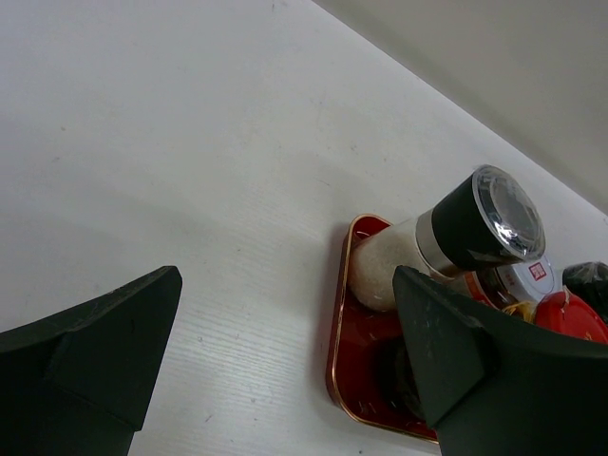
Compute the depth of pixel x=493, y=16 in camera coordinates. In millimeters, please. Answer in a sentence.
From where the picture was taken, pixel x=493, y=16 is about 479 millimeters away.
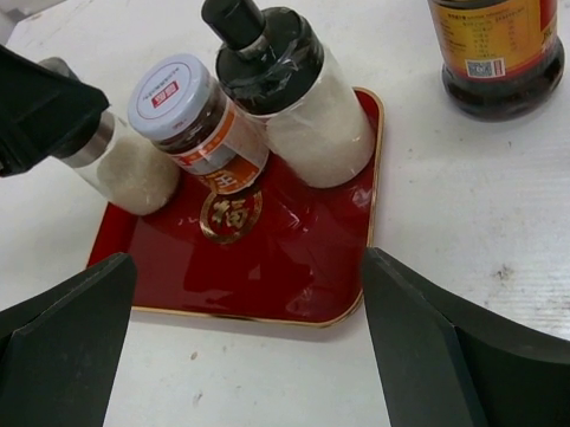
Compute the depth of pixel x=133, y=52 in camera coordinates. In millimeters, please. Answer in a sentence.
From where the picture was taken, pixel x=133, y=52 is about 527 millimeters away.
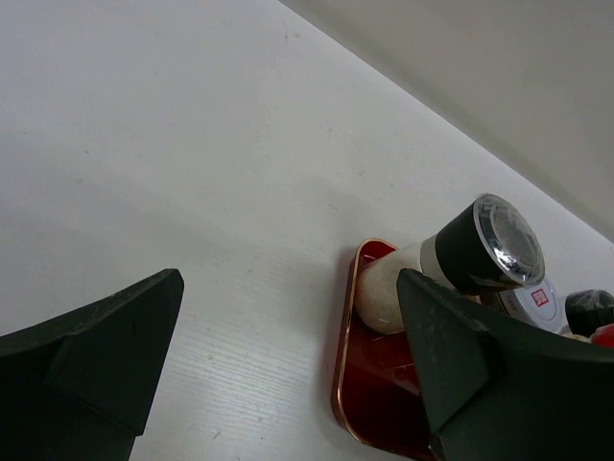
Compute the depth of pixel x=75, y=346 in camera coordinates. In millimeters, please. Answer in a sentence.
From where the picture was taken, pixel x=75, y=346 is about 81 millimeters away.
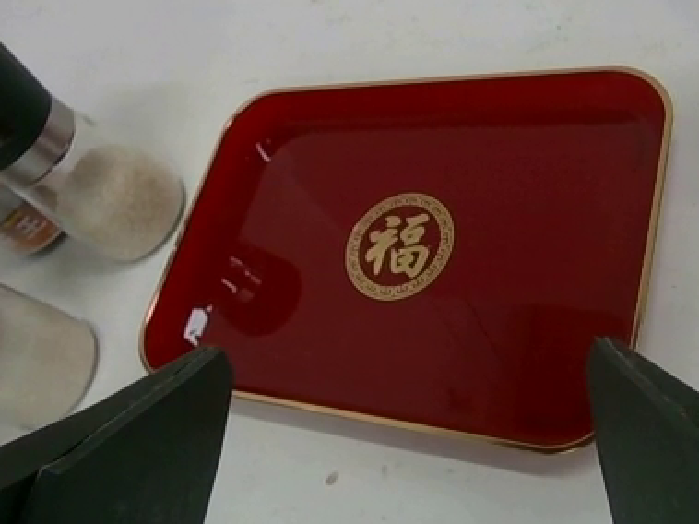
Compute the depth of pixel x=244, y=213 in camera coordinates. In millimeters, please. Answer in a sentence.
From where the picture was taken, pixel x=244, y=213 is about 399 millimeters away.
